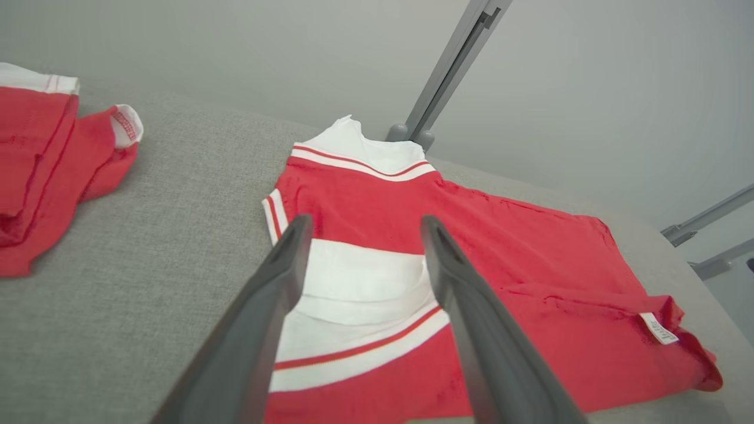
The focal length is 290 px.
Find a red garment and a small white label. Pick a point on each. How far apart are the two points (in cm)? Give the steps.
Red garment: at (367, 370), depth: about 16.7 cm
Small white label: at (666, 337), depth: about 26.5 cm
Offset in the image plane: about 29.0 cm
Depth offset = 26.5 - 16.7 = 9.8 cm
Straight-line distance = sqrt(offset in the image plane^2 + depth offset^2) = sqrt(29.0^2 + 9.8^2) = 30.6 cm
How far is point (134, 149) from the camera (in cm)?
20.2
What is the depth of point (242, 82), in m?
0.55
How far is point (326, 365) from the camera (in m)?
0.16
